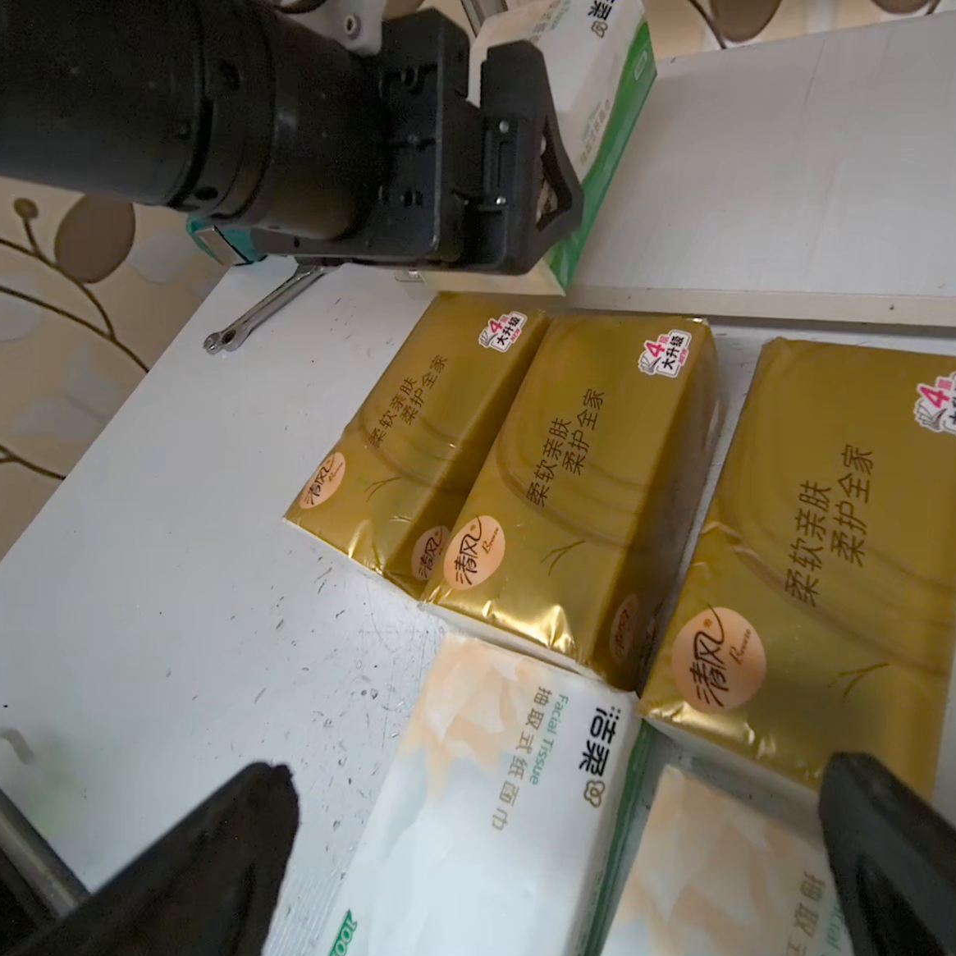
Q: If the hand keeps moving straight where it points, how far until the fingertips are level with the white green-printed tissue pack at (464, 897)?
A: 4.7 cm
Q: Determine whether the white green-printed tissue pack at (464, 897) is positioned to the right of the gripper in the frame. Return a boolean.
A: false
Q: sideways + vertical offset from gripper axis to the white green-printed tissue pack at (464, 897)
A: left 2.9 cm, down 11.6 cm
